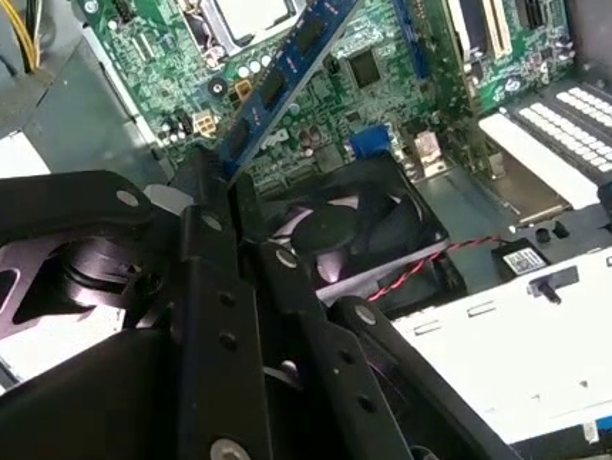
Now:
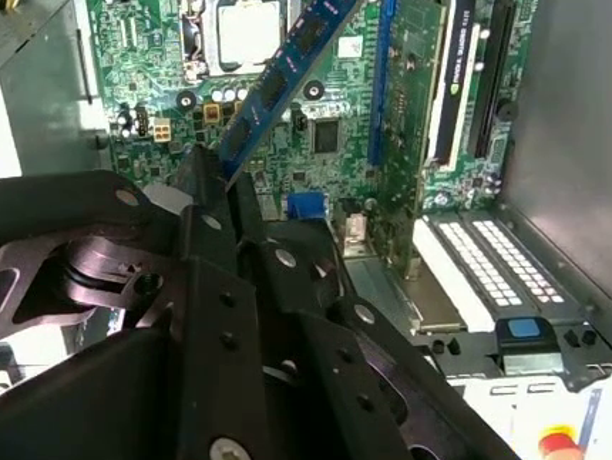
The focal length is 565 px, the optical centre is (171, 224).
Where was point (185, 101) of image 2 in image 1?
[217, 88]
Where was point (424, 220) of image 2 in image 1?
[502, 112]
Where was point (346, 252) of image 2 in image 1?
[427, 173]
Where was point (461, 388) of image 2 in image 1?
[572, 268]
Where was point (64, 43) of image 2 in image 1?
[92, 79]
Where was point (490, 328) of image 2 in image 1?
[596, 198]
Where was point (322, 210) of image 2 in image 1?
[387, 140]
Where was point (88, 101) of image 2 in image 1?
[133, 121]
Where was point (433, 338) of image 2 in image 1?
[535, 228]
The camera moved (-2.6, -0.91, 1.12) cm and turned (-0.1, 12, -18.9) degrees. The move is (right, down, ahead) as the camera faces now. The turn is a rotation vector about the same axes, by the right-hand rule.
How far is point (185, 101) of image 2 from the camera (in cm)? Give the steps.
In image 1: (217, 88)
Lens distortion: small
Corrected for the turn = (217, 88) rotated by (0.1, -12, 18.9) degrees = (142, 90)
Disparity in x = 142 - 185 = -43 px
Pixels from centre = 142 - 171 = -29 px
Depth = (focal length · move right - pixels from centre · move ahead) / disparity = (565 · (-2.6) - (-29) · 1.12) / (-43) = (-1469 - (-32.48)) / (-43) = -1436.52 / (-43) = 33.4 cm
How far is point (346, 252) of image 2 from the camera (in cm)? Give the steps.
In image 1: (427, 173)
Lens distortion: small
Corrected for the turn = (427, 173) rotated by (0.1, -12, 18.9) degrees = (299, 237)
Disparity in x = 299 - 346 = -47 px
Pixels from centre = 299 - 171 = 128 px
Depth = (focal length · move right - pixels from centre · move ahead) / disparity = (565 · (-2.6) - 128 · 1.12) / (-47) = (-1469 - 143.36) / (-47) = -1612.36 / (-47) = 34.3 cm
